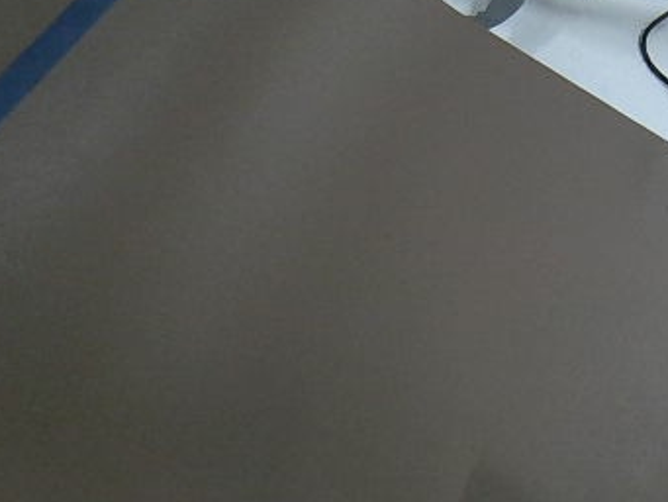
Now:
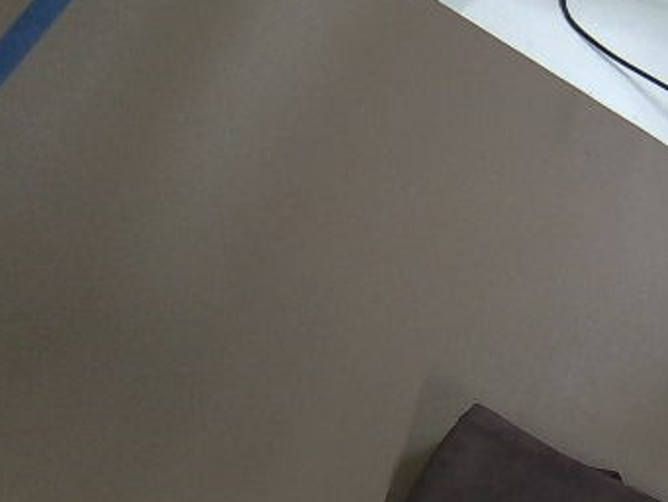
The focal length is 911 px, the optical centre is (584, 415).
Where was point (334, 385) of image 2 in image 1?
[364, 479]
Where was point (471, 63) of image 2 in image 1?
[538, 107]
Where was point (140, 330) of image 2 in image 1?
[137, 414]
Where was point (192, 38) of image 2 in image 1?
[224, 79]
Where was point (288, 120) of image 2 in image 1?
[328, 170]
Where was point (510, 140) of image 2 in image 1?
[580, 192]
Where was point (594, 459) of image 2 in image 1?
out of view
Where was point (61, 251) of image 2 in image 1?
[52, 321]
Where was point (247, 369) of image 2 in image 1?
[262, 461]
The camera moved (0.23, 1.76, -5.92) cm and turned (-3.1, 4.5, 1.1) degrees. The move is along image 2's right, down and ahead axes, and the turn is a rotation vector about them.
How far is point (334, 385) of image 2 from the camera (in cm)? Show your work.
Same point in image 1: (364, 479)
Lens distortion: small
Without the rotation = (364, 479) rotated by (3.1, -4.5, -1.1) degrees = (288, 435)
Shift in y = 435 - 385 = 50 px
Pixels from centre = 435 - 415 = 20 px
Depth = (focal length * move down - pixels from centre * move ahead) / shift = (911 * 1.76 - 20 * (-5.92)) / 50 = (1603.36 - (-118.4)) / 50 = 1721.76 / 50 = 34.4 cm
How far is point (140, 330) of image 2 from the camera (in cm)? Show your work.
Same point in image 1: (137, 414)
Lens distortion: small
Without the rotation = (137, 414) rotated by (3.1, -4.5, -1.1) degrees = (43, 373)
Shift in x = 43 - 140 = -97 px
Pixels from centre = 43 - 584 = -541 px
Depth = (focal length * move right - pixels from centre * move ahead) / shift = (911 * 0.23 - (-541) * (-5.92)) / (-97) = (209.53 - 3202.72) / (-97) = -2993.19 / (-97) = 30.9 cm
